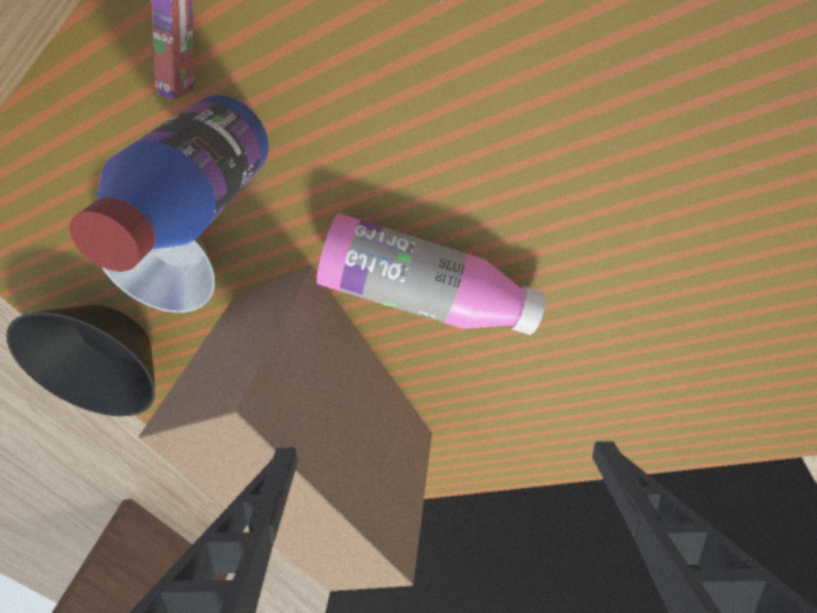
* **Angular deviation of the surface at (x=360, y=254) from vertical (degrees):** 48
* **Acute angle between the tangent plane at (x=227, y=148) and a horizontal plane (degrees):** 90
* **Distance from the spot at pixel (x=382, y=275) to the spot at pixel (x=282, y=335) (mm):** 74
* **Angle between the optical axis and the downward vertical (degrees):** 40
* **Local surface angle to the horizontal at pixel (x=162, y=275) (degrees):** 54
